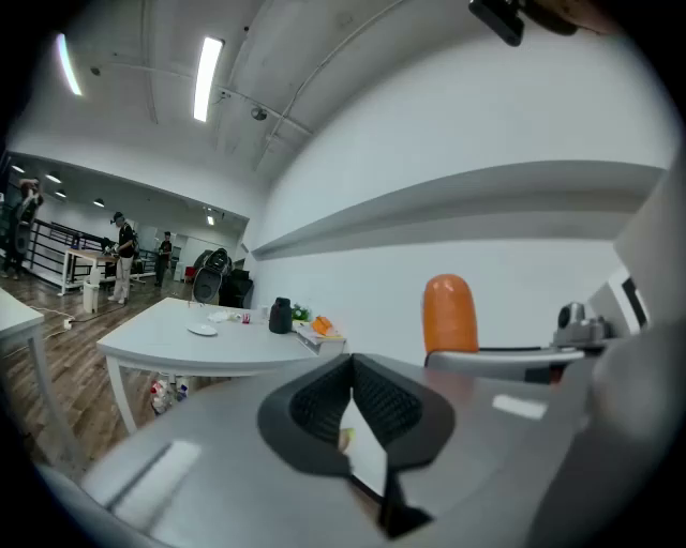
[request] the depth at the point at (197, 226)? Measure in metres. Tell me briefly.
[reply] The camera sees the point at (197, 226) at a depth of 4.020 m.
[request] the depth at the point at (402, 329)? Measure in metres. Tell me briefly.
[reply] The camera sees the point at (402, 329) at a depth of 0.610 m.
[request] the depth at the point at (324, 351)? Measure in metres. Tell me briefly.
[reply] The camera sees the point at (324, 351) at a depth of 0.692 m.
